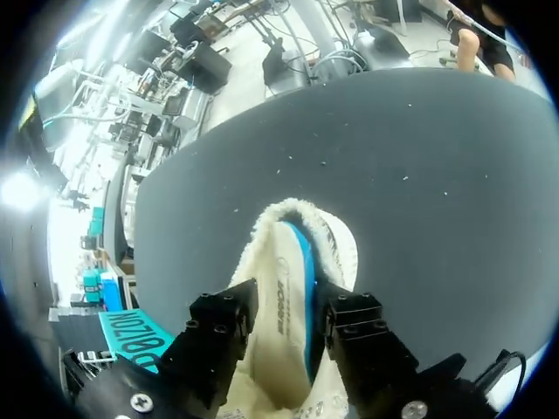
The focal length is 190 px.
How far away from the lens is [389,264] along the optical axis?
125 millimetres

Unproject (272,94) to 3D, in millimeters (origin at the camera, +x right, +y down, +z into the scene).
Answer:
(-61, -601, 778)

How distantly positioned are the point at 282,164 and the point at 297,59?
3.293 feet

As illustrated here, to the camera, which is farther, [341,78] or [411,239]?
[341,78]

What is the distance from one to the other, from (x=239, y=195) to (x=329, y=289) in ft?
0.492

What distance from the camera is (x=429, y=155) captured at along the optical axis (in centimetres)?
11.4

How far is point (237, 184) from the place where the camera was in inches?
8.27

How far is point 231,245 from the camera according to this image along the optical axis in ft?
0.669

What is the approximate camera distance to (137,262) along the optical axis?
1.291ft

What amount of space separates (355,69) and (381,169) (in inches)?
35.41

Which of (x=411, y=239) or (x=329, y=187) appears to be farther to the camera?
(x=329, y=187)

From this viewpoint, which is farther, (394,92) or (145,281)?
(145,281)

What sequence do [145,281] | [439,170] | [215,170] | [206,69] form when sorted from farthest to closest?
[206,69], [145,281], [215,170], [439,170]

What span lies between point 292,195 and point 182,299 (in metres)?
0.250

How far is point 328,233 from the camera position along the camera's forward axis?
0.345ft

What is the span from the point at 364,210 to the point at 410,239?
1.76 inches

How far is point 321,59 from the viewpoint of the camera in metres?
0.600

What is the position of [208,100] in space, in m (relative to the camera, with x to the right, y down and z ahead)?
(-0.844, -1.258, 1.615)

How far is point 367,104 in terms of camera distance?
14.4 centimetres

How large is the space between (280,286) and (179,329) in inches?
11.80

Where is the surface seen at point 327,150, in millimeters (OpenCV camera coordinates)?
(39, -60, 160)

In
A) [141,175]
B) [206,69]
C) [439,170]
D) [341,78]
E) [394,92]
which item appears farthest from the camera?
[206,69]

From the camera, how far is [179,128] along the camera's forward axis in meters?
1.552
